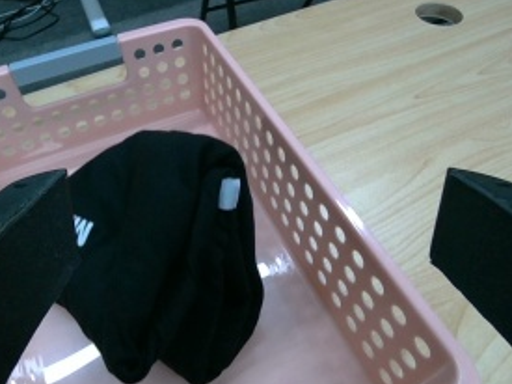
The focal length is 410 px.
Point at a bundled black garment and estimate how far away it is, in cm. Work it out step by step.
Position in the image: (175, 248)
Edge pixels: (157, 360), (169, 131)
Size in pixels = √((169 - 157)² + (360 - 131)²) = 229 px
True size ≈ 11.0 cm
Depth = focal length × true size / size in pixels = 410 × 11.0 / 229 = 19.7 cm
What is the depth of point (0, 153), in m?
0.317
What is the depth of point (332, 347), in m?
0.233
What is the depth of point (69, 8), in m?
1.806
